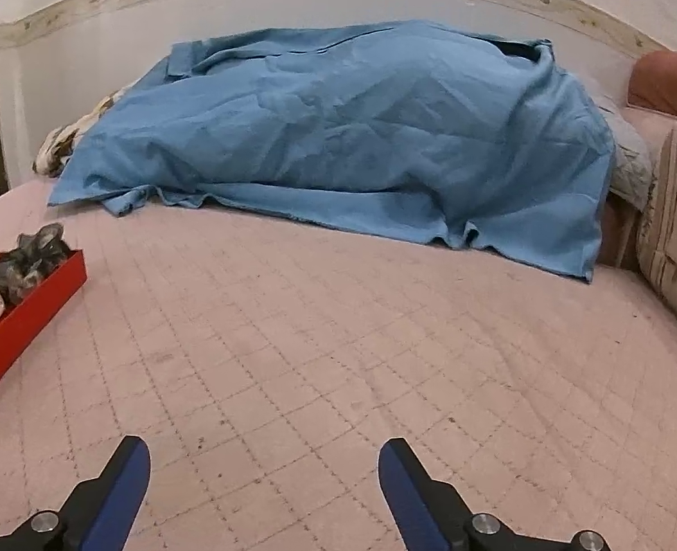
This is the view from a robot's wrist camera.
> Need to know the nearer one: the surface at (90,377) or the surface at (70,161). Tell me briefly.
The surface at (90,377) is closest.
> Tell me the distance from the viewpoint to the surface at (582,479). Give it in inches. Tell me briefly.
Looks like 8.0 inches.
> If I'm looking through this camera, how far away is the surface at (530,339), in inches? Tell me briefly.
The camera is 14.1 inches from the surface at (530,339).
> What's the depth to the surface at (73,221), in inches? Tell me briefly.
Approximately 20.3 inches.
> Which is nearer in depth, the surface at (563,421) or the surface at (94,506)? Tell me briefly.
The surface at (94,506), I think.
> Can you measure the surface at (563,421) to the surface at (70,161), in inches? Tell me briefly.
I get 33.3 inches.
